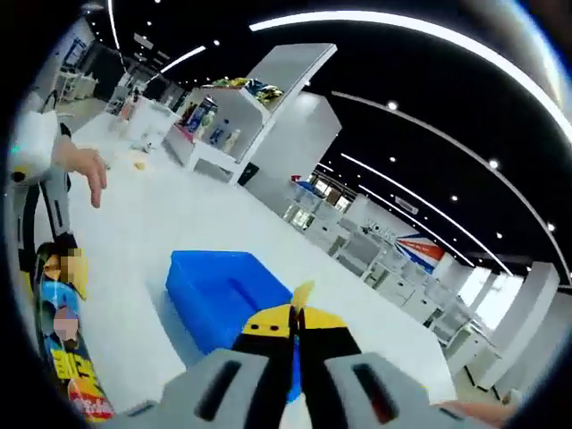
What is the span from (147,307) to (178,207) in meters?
0.365

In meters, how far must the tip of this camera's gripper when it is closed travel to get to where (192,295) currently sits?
0.139

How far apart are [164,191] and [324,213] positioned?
7.419 feet

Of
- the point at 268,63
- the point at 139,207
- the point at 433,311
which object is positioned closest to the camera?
the point at 139,207

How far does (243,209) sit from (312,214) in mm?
1838

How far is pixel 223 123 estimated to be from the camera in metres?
1.188

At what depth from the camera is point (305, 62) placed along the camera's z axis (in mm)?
1054

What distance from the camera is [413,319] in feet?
2.321

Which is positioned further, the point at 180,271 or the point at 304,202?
the point at 304,202

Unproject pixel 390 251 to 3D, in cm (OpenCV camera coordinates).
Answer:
(113.2, 43.2, 203.4)

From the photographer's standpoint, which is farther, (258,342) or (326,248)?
(326,248)

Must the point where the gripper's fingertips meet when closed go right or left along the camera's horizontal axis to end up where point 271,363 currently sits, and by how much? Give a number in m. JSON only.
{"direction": "left", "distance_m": 0.020}

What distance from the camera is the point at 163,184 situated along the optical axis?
0.528m

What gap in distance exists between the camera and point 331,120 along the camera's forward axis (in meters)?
3.227

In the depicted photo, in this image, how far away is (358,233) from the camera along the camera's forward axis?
220.8 cm

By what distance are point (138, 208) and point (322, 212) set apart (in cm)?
239.6

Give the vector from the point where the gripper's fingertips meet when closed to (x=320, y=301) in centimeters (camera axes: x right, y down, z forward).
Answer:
(5.6, 18.0, 34.7)

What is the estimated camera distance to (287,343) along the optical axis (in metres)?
0.064

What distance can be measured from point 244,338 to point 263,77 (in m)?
1.687

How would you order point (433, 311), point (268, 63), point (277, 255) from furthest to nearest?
point (433, 311) > point (268, 63) > point (277, 255)

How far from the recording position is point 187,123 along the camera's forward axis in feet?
3.349

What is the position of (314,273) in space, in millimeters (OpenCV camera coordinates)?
(65, 205, 638)

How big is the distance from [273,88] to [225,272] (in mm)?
1161

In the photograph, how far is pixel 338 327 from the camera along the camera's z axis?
76 mm

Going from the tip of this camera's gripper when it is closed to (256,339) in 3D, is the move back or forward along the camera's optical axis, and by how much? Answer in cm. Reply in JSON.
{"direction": "back", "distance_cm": 6.2}

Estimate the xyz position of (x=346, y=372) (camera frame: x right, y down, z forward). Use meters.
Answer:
(0.017, 0.052, 0.044)

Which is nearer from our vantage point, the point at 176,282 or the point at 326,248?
the point at 176,282
